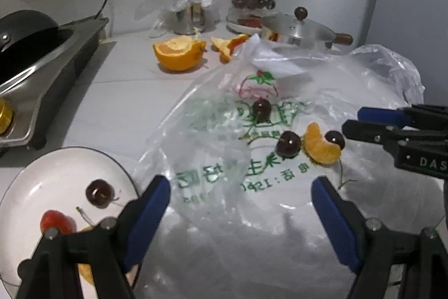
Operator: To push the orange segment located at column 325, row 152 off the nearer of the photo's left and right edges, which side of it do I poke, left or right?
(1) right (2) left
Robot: 2
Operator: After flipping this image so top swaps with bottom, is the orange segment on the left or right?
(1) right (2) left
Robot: 1
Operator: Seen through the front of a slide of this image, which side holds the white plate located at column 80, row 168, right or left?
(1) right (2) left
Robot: 2
